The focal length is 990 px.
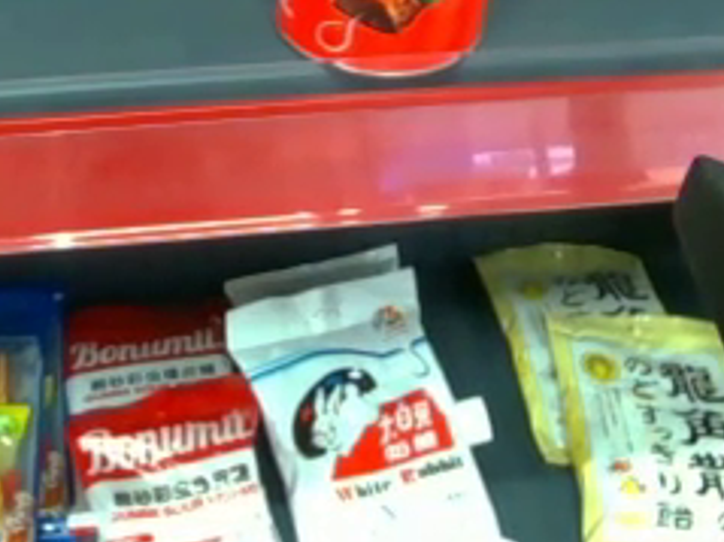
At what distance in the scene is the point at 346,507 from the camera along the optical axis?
636mm

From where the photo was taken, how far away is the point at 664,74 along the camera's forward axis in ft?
1.025

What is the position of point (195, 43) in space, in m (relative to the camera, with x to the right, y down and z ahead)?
(-0.052, -0.070, 0.297)

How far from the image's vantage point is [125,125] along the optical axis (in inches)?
10.65

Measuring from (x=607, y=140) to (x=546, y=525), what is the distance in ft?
1.388

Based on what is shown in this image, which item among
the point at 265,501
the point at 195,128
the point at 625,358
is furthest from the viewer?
the point at 625,358

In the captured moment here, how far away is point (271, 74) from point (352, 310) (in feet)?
1.376

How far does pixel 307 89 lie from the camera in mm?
286

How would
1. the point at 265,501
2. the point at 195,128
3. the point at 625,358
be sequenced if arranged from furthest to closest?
1. the point at 625,358
2. the point at 265,501
3. the point at 195,128

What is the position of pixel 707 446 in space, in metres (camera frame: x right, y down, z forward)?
(0.229, 0.118, 0.712)

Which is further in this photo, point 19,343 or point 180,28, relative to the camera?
point 19,343

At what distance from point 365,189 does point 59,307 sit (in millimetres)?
459

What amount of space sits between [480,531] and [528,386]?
124mm

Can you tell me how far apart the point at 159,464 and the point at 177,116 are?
395mm

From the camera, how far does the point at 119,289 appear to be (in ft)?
2.377

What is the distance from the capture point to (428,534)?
642 mm

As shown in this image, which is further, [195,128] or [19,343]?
[19,343]

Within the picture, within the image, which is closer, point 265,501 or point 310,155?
point 310,155

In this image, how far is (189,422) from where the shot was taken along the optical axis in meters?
0.640

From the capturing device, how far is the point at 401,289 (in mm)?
714

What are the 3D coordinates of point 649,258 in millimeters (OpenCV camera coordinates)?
(226, -10, 833)

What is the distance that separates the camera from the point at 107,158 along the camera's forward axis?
0.274m

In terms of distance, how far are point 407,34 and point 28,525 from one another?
447 millimetres
